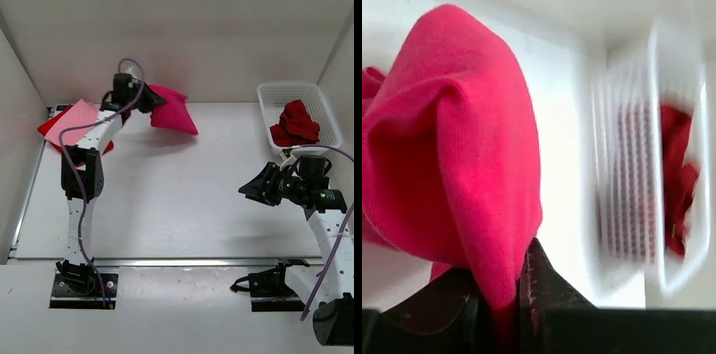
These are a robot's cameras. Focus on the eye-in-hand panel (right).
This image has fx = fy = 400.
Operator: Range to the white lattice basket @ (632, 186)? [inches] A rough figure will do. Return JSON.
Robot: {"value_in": 21}
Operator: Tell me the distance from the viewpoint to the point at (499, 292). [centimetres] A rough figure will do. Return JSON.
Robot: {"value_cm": 9}
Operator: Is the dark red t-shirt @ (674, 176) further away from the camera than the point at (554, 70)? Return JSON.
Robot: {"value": true}
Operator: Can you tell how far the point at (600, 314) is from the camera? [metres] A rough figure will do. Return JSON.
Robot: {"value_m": 0.03}
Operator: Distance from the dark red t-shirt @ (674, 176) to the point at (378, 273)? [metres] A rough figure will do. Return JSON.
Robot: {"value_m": 0.47}
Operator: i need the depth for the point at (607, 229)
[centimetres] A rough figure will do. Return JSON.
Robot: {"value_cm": 58}
